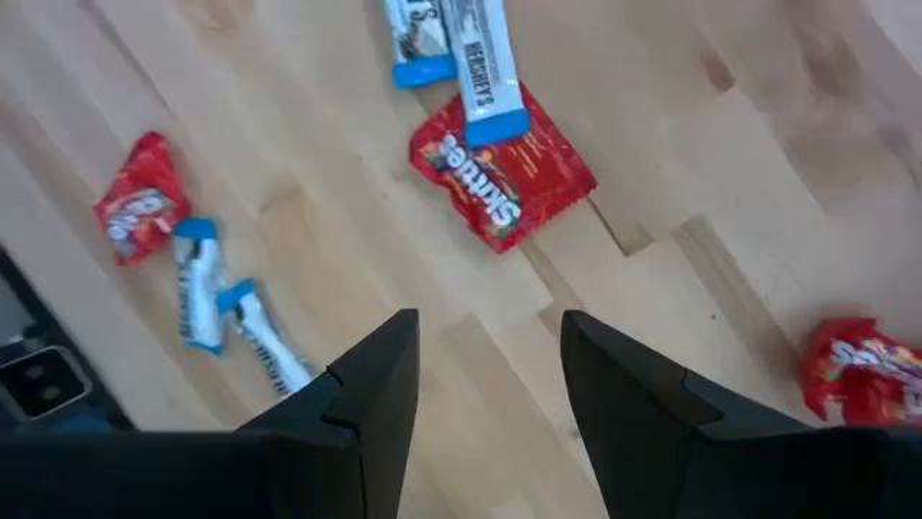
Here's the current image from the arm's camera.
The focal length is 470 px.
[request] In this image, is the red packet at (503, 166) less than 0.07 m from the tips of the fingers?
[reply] no
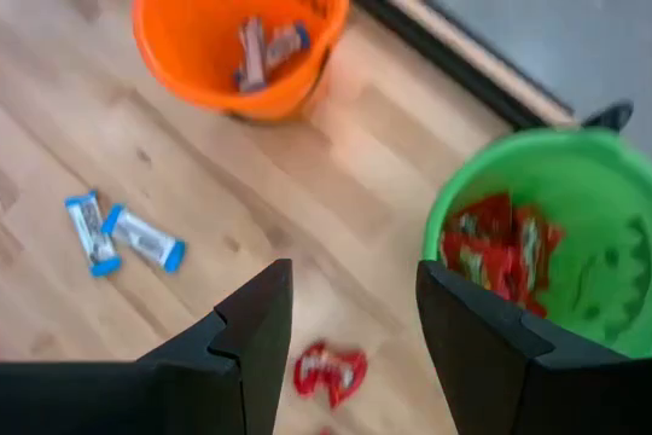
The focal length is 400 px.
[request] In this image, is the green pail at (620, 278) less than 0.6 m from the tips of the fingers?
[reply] yes
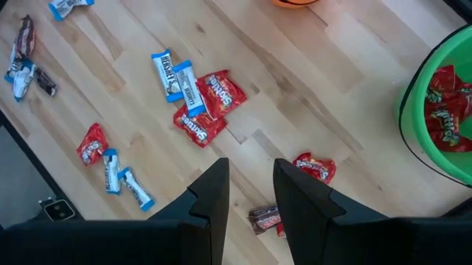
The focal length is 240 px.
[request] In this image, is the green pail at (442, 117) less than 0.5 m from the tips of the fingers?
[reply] yes
